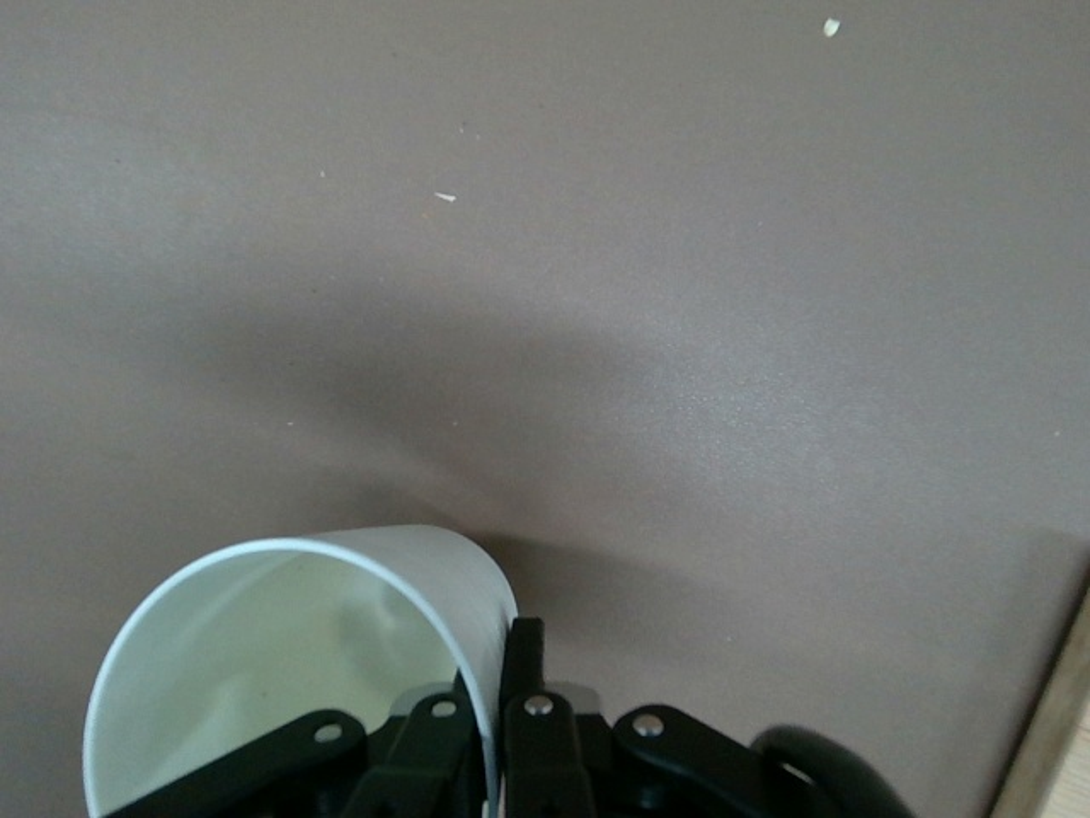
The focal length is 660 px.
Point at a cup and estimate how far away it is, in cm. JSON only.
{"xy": [269, 631], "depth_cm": 17.2}
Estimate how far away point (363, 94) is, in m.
0.202
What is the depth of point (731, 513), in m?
0.204
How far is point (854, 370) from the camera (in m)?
0.201
